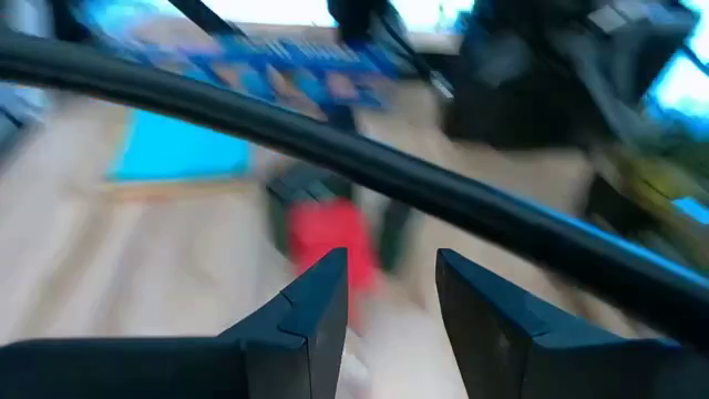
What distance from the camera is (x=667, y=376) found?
3.5 centimetres

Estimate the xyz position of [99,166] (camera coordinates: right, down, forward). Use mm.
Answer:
(-269, -35, 363)

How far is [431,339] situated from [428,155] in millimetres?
212

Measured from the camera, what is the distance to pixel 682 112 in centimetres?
32.8

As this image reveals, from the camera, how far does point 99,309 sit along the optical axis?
27.1cm

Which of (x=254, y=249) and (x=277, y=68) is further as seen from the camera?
(x=277, y=68)

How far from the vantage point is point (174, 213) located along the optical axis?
33.4 centimetres

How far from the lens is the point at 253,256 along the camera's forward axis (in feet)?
1.02

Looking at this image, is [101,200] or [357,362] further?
[101,200]

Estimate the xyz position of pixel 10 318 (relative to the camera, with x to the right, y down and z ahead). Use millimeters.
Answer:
(-259, 87, 262)

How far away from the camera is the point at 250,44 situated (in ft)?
1.39

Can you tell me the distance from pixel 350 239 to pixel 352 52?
11.45 inches

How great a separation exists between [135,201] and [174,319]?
13.5 centimetres

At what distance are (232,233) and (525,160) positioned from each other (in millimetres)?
337

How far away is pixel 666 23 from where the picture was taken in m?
0.35

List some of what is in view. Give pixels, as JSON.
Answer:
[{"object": "red tin", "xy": [327, 244]}]

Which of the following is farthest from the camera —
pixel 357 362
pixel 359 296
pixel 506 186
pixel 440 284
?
pixel 506 186

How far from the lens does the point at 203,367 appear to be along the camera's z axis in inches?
1.37
